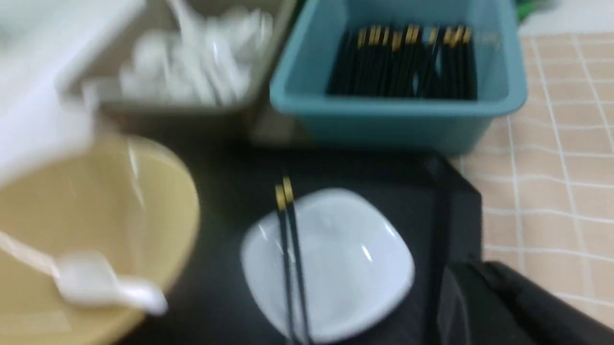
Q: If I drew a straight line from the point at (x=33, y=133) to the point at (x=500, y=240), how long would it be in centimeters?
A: 55.2
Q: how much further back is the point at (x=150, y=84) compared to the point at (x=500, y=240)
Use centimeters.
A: 15.4
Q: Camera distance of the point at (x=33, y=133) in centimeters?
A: 54.8
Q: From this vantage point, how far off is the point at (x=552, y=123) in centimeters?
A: 46.1
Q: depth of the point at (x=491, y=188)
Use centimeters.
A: 41.8
